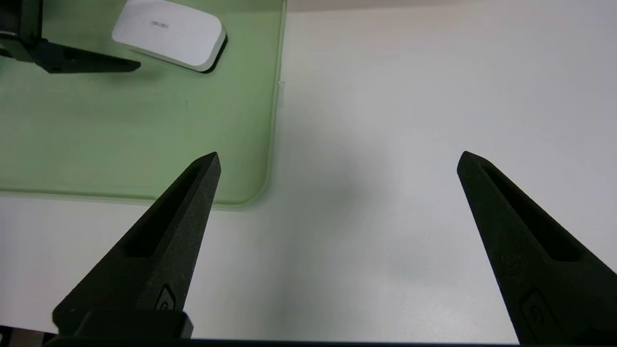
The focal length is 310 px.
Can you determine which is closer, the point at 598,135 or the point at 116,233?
the point at 598,135

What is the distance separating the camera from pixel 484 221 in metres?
0.100

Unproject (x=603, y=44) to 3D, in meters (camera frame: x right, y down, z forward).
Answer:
(0.273, -0.123, 0.290)

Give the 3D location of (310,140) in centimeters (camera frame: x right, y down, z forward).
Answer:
(-0.1, -3.6, 31.9)

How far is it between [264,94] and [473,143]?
214 millimetres

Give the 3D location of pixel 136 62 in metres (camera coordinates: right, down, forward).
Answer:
(-0.165, -0.107, 0.293)

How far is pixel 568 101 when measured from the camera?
285 mm

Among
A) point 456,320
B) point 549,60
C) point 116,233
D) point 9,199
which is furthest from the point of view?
point 9,199

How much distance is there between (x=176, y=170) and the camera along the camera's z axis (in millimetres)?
335

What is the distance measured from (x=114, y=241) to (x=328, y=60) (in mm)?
300

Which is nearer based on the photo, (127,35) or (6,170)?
(127,35)

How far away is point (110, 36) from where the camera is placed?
386mm

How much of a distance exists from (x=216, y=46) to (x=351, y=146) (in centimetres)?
18.0

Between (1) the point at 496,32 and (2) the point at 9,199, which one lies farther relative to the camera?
(2) the point at 9,199

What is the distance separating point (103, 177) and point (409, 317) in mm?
350

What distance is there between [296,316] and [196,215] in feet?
0.739

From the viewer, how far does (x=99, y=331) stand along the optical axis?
54 mm

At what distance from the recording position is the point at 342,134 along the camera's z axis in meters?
0.314

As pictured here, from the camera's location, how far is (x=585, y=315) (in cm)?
6.1

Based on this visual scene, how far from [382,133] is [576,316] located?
256 millimetres

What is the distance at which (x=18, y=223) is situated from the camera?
14.06 inches

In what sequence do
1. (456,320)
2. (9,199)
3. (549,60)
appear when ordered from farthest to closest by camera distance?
(9,199), (549,60), (456,320)

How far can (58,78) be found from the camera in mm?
387
